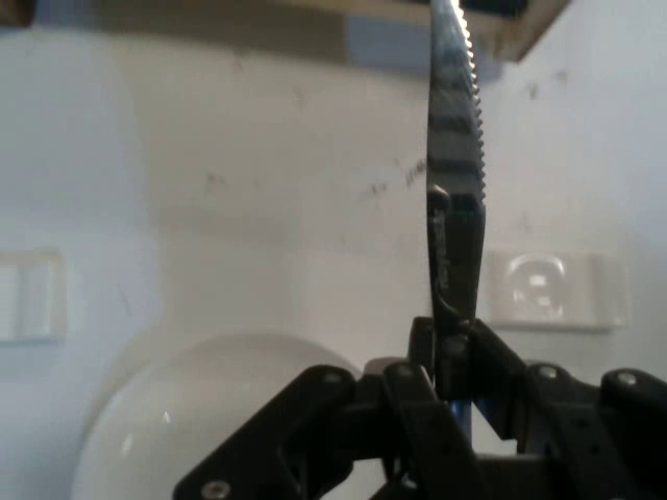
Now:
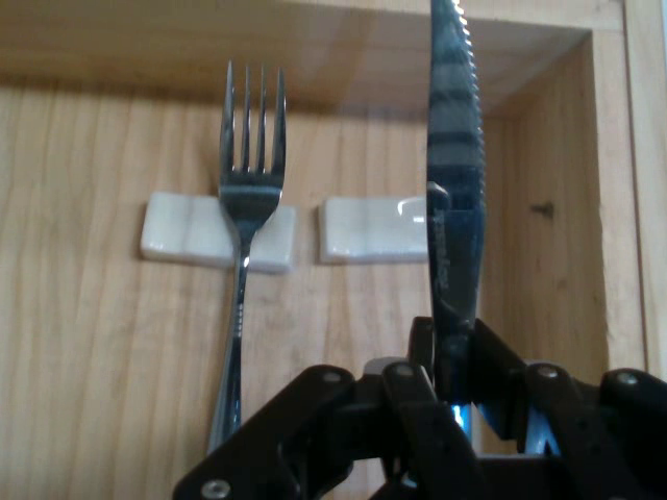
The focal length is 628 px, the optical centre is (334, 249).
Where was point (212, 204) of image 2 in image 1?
out of view
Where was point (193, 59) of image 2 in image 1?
out of view
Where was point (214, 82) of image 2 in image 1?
out of view
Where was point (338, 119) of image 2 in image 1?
out of view
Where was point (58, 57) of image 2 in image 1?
out of view
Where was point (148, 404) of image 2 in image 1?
out of view
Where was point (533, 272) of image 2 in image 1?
out of view
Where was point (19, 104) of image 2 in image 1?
out of view
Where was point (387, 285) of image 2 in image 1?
out of view
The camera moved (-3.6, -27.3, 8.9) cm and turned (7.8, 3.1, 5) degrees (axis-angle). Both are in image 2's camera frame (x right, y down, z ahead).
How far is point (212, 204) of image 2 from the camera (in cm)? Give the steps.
Same point in image 1: out of view, so can't triangulate
Depth by eye ≈ 31.5 cm
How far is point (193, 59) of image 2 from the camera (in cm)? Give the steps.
Same point in image 1: out of view, so can't triangulate
Depth by eye ≈ 31.3 cm
